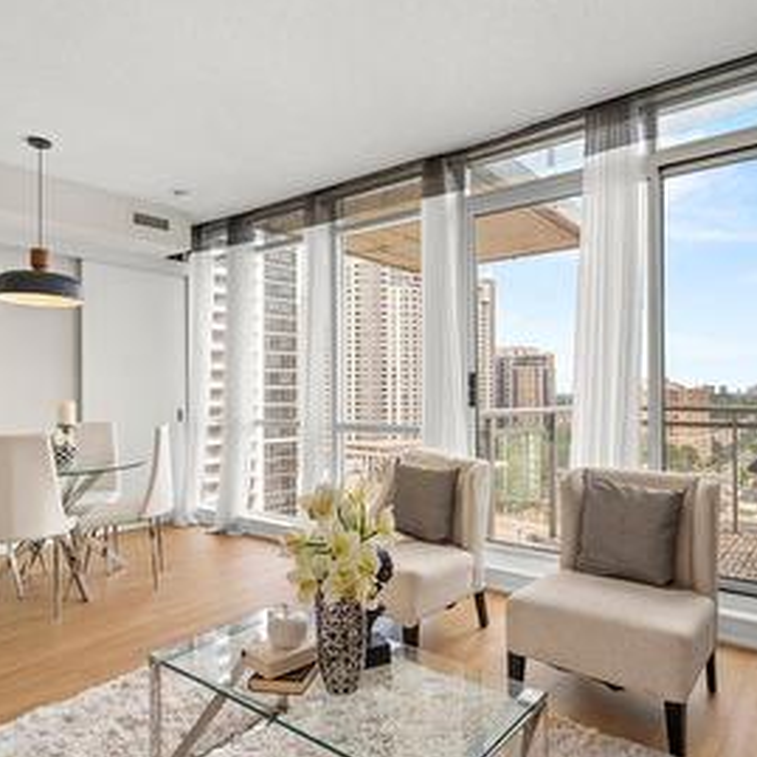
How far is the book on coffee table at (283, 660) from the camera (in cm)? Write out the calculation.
Edges: (243, 661), (316, 658)
True span ~ 20.5 cm
Span in the image = sqrt((316 - 243)**2 + (661 - 658)**2) = 73 px
Focal length ~ 600 px
Depth = focal length * true span / span in the image = 600 * 20.5 / 73 = 168.5 cm
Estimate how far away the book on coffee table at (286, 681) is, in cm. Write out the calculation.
Edges: (247, 688), (316, 675)
True span ~ 19.0 cm
Span in the image = sqrt((316 - 247)**2 + (688 - 675)**2) = 70 px
Depth = focal length * true span / span in the image = 600 * 19.0 / 70 = 162.9 cm
